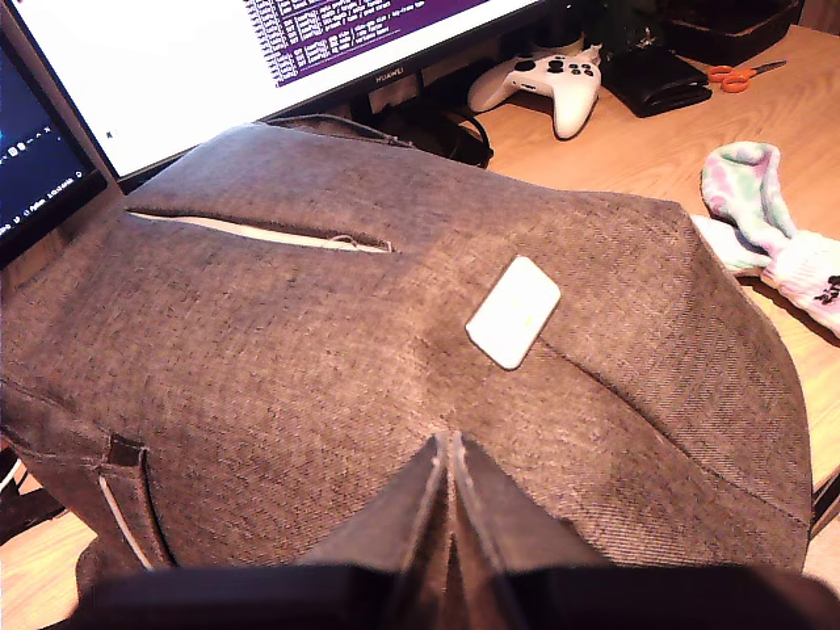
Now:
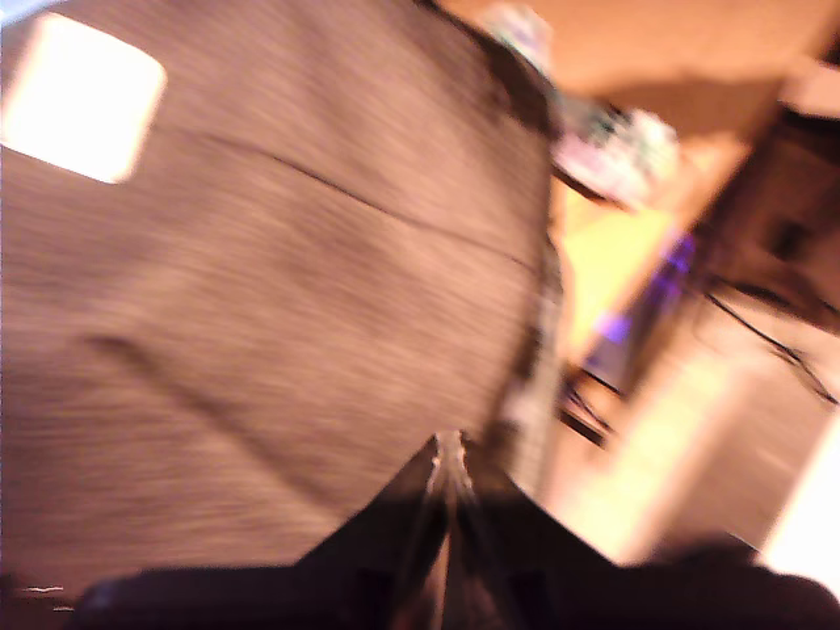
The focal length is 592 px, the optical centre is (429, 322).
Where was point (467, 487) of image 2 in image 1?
on the gripper
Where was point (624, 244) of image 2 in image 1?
[819, 366]
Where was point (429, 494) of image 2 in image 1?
on the gripper
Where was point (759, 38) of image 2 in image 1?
out of view
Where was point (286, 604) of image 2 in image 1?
on the gripper
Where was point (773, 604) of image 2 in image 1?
on the gripper
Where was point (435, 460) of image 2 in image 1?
on the gripper
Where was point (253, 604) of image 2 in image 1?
on the gripper
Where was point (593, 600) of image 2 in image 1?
on the gripper
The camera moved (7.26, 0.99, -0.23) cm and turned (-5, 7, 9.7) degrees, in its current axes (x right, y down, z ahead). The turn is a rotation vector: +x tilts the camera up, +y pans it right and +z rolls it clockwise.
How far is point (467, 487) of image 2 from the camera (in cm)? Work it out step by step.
Match in image 1: it moves with the camera, so can't triangulate
Depth by eye ≈ 10.3 cm
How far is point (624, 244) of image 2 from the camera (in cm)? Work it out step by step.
Match in image 1: (819, 366)
Lens distortion: small
With the camera's turn undone = (819, 366) rotated by (5, -7, -9.7) degrees = (721, 257)
Parallax in x = 721 − 624 = 97 px
Pixels from centre = 721 − 429 = 292 px
Depth = (focal length × move right − pixels from centre × move ahead) / parallax = (592 × 7.26 − 292 × (-0.23)) / 97 = (4297.92 − (-67.16)) / 97 = 4365.08 / 97 = 45.0 cm
